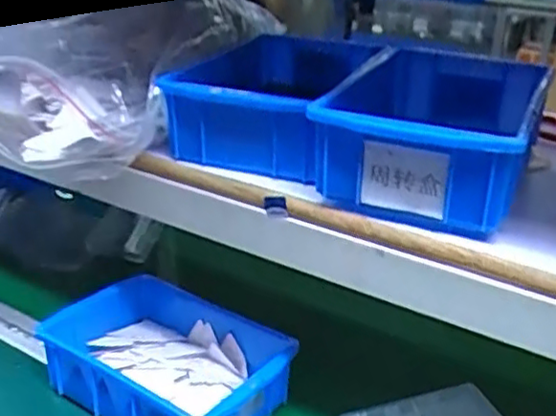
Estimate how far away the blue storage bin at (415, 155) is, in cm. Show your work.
Opposite edges: (306, 109), (544, 109)
Physical size ≈ 17.0 cm
Size in the image = 544 - 306 = 238 px
Focal length ≈ 670 px
Distance = focal length * physical size / size in the image = 670 * 17.0 / 238 = 47.9 cm
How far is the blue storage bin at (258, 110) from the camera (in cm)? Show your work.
Opposite edges: (170, 152), (386, 51)
Physical size ≈ 19.3 cm
Size in the image = sqrt((386 - 170)^2 + (152 - 51)^2) = 238 px
Distance = focal length * physical size / size in the image = 670 * 19.3 / 238 = 54.3 cm
